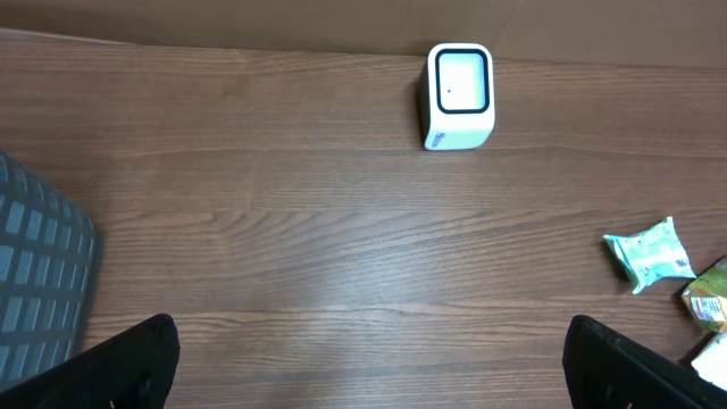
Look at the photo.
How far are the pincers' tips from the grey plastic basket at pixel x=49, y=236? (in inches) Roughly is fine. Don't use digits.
fourteen inches
